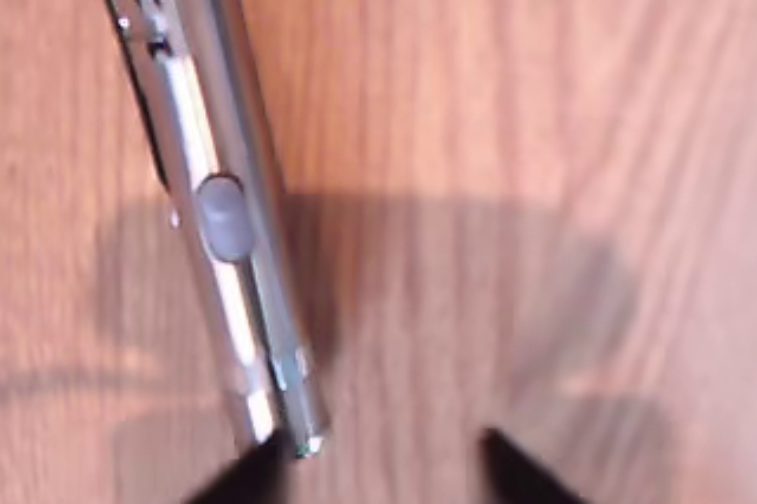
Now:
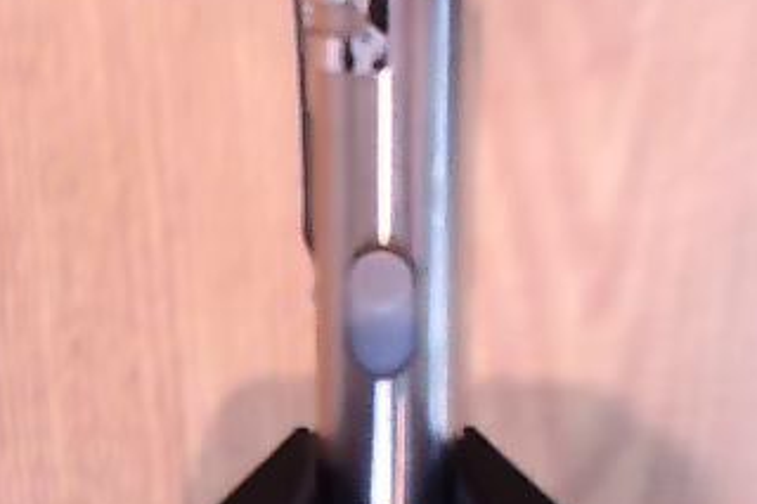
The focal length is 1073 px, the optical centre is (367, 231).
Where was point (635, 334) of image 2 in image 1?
[605, 234]
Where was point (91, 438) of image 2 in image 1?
[19, 271]
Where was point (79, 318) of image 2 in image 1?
[16, 142]
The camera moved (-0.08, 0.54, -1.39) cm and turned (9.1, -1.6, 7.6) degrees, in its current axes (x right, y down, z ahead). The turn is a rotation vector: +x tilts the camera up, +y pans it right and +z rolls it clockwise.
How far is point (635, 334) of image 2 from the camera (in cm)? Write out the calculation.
Same point in image 1: (605, 234)
Lens distortion: small
Without the rotation = (605, 234) rotated by (-9.1, 1.6, -7.6) degrees = (649, 372)
Parallax in y = 372 − 334 = 38 px
Pixels from centre = 372 − 231 = 141 px
Depth = (focal length × move down − pixels from centre × move ahead) / parallax = (1073 × 0.54 − 141 × (-1.39)) / 38 = (579.42 − (-195.99)) / 38 = 775.41 / 38 = 20.4 cm
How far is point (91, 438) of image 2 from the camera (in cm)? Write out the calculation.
Same point in image 1: (19, 271)
Lens distortion: small
Without the rotation = (19, 271) rotated by (-9.1, 1.6, -7.6) degrees = (64, 487)
Parallax in y = 487 − 438 = 49 px
Pixels from centre = 487 − 231 = 256 px
Depth = (focal length × move down − pixels from centre × move ahead) / parallax = (1073 × 0.54 − 256 × (-1.39)) / 49 = (579.42 − (-355.84)) / 49 = 935.26 / 49 = 19.1 cm
